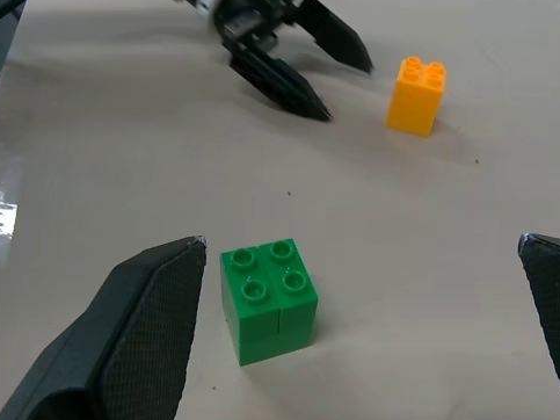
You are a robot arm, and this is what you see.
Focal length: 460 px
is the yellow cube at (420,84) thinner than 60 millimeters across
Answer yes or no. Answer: yes
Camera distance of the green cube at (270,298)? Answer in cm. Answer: Depth: 15.8 centimeters.
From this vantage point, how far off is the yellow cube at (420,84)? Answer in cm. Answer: I'd estimate 28.5 centimeters.
